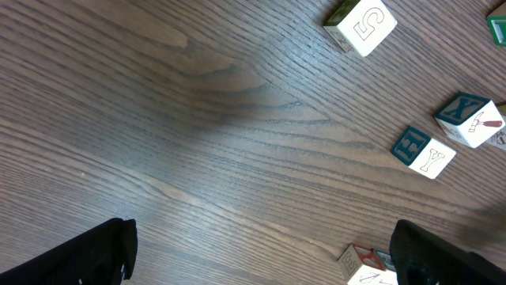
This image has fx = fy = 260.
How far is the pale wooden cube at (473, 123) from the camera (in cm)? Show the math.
Real size: about 4.3 cm
Edges: (453, 97), (486, 140)
Size in pixels = sqrt((486 - 453)^2 + (140 - 97)^2) = 54 px
Depth = focal length * real size / size in pixels = 260 * 4.3 / 54 = 20.7 cm
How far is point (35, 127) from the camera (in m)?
0.200
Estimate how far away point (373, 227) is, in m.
0.281
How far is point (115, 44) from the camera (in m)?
0.182
